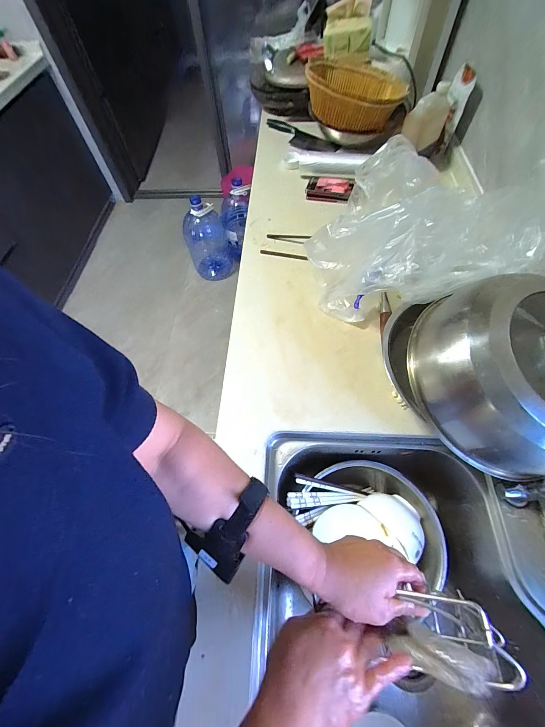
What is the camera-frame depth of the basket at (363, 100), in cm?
85.9
